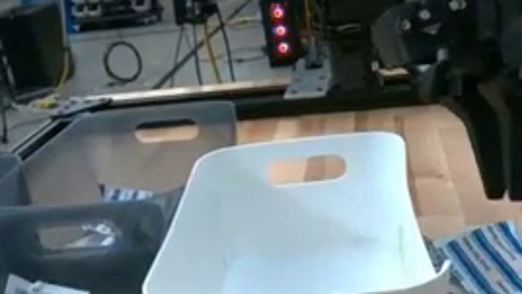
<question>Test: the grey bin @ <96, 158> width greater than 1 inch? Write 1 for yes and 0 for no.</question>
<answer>1</answer>
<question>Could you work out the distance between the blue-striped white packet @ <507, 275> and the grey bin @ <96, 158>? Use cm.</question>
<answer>36.8</answer>
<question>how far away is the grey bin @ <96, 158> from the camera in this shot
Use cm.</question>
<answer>55.6</answer>
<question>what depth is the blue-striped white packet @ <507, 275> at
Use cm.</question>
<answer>38.0</answer>
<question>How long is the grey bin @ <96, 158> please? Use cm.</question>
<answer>16.9</answer>
